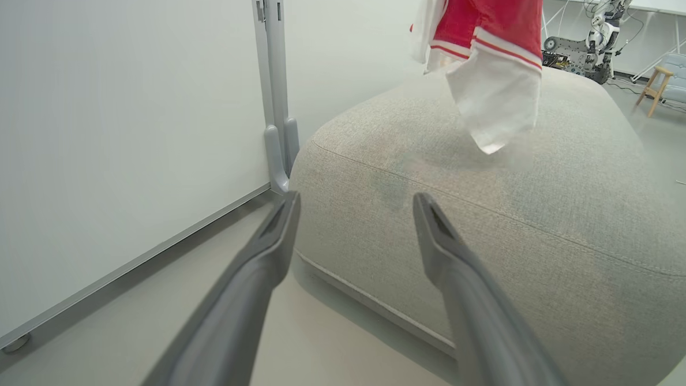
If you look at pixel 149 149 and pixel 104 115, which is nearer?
pixel 104 115

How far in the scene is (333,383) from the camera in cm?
45.1

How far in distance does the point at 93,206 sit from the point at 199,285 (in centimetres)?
24.3

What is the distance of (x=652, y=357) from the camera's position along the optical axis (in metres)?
0.26

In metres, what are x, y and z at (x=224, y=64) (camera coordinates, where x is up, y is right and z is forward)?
(0.251, -0.230, 0.538)

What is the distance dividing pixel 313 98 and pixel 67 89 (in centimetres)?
53.2

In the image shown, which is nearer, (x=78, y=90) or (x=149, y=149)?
(x=78, y=90)

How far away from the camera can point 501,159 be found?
35.6 cm

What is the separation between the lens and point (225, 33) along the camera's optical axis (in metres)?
0.52

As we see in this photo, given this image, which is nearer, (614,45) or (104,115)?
(104,115)

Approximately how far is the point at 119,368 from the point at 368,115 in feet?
1.91

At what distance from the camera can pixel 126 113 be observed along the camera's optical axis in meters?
0.44

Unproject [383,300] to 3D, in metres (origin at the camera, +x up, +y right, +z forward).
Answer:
(-0.169, 0.064, 0.441)

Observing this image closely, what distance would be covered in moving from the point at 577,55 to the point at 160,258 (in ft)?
10.99

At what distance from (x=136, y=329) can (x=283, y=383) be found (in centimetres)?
28.7

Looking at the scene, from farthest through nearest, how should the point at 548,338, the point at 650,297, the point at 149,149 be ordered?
the point at 149,149, the point at 548,338, the point at 650,297

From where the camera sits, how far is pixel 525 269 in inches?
11.72

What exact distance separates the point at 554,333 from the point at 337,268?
0.30m

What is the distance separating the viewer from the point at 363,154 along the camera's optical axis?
395mm

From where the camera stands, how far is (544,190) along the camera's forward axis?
317 mm

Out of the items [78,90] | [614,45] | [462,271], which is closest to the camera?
[462,271]

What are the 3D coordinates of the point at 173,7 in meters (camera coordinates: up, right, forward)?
(0.297, -0.270, 0.431)

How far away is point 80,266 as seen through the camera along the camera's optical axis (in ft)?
1.52
